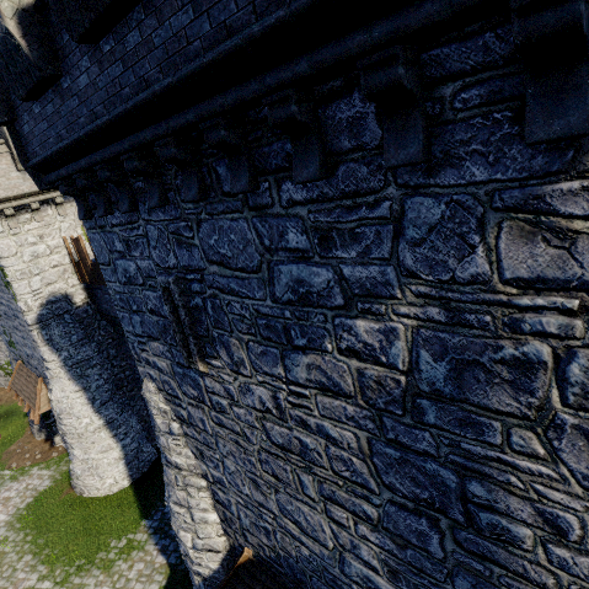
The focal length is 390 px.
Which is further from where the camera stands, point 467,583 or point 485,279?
point 467,583

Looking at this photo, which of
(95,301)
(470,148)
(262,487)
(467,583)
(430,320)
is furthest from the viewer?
(95,301)

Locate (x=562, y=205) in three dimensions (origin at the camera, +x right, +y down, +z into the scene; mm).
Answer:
(1816, -610, 2765)

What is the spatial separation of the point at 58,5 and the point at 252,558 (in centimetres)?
1038

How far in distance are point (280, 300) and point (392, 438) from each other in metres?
2.09

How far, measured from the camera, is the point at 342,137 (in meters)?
3.57

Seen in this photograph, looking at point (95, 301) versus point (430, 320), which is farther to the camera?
point (95, 301)

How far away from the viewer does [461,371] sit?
3808mm

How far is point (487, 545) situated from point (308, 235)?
3836 millimetres

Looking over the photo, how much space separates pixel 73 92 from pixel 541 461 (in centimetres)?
718

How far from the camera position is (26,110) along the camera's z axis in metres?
6.73

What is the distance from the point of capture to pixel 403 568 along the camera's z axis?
5.66 metres

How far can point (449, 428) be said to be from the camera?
13.7 feet

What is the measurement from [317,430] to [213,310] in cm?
238

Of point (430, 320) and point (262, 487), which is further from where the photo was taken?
point (262, 487)

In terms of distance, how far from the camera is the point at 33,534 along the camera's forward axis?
17.7 meters

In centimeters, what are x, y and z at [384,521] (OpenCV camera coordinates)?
(118, 303, 553)

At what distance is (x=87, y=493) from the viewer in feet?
62.9

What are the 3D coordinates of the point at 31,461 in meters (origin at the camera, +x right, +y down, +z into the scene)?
(-15.48, 9.77, 22.75)

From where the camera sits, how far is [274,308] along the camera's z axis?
5.20 m

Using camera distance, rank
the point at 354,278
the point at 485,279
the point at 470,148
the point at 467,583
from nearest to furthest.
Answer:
the point at 470,148 → the point at 485,279 → the point at 354,278 → the point at 467,583

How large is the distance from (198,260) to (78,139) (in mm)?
2652

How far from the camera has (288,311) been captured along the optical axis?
5.05m
